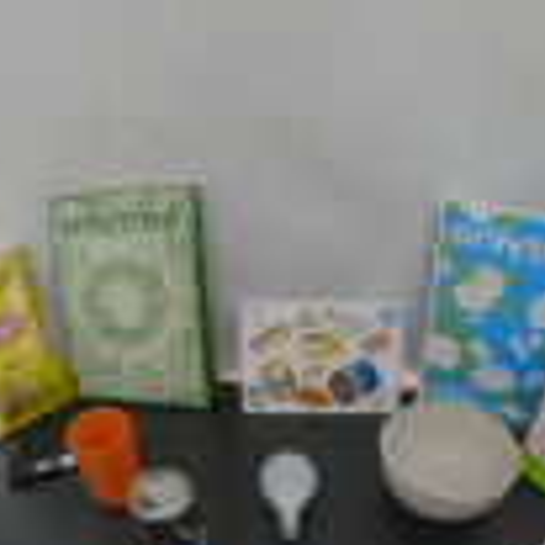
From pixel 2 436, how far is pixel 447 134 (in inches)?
27.42

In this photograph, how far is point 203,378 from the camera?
58.6 cm

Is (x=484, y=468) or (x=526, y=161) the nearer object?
(x=484, y=468)

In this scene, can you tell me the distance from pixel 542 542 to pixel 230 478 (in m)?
0.353

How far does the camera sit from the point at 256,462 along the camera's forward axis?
50.2cm

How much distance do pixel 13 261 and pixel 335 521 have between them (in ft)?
1.763

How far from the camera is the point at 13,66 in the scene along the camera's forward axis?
0.501m

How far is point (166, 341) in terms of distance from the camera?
0.579m

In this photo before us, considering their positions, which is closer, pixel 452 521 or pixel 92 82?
pixel 452 521

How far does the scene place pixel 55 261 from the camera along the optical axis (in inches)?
22.93

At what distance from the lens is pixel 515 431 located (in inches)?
20.35

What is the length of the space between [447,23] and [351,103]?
0.480 ft

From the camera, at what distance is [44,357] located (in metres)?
0.589

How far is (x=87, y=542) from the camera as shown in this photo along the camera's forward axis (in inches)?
15.45

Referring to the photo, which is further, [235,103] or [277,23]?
[235,103]

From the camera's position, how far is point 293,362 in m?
0.583

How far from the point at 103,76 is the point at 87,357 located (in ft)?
1.232

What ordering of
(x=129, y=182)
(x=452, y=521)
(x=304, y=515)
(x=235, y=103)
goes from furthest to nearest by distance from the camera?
(x=129, y=182) > (x=235, y=103) > (x=304, y=515) > (x=452, y=521)

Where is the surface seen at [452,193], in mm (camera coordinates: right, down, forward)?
(205, -100, 510)

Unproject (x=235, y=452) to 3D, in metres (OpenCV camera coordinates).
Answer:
(-0.048, 0.211, 0.519)

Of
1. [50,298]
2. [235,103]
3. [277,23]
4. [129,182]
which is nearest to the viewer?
[277,23]

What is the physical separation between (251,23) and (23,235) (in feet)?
1.345

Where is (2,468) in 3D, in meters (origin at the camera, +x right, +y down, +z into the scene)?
(-0.354, 0.222, 0.476)
